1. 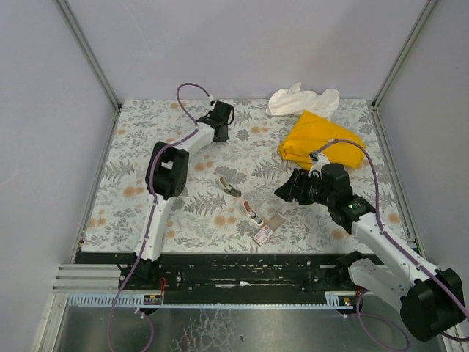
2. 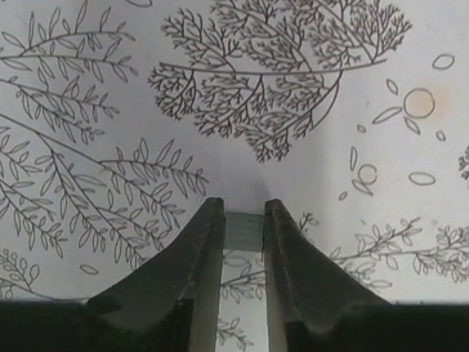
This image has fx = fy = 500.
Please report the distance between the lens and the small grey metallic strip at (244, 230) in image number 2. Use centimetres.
15.2 cm
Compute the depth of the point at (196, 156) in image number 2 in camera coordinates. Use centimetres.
14.9 cm
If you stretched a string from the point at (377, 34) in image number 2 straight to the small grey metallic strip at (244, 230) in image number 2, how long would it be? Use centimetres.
6.9 cm
